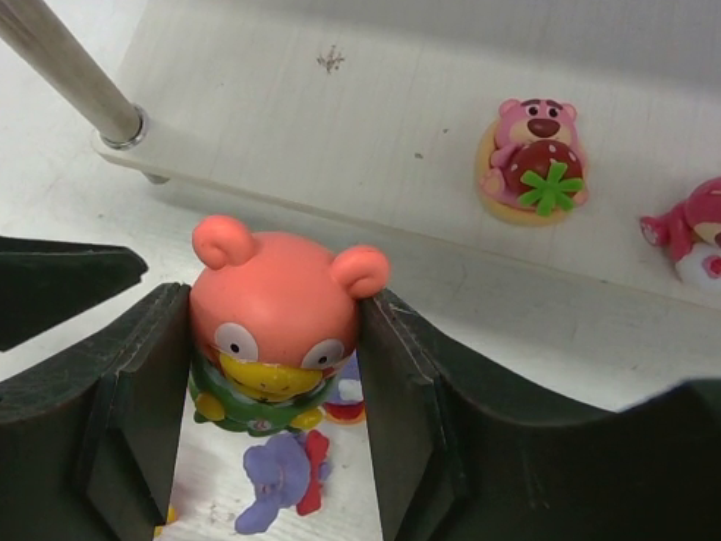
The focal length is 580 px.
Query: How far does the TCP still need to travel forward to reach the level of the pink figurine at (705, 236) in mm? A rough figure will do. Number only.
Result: 62
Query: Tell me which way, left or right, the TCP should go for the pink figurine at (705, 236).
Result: right
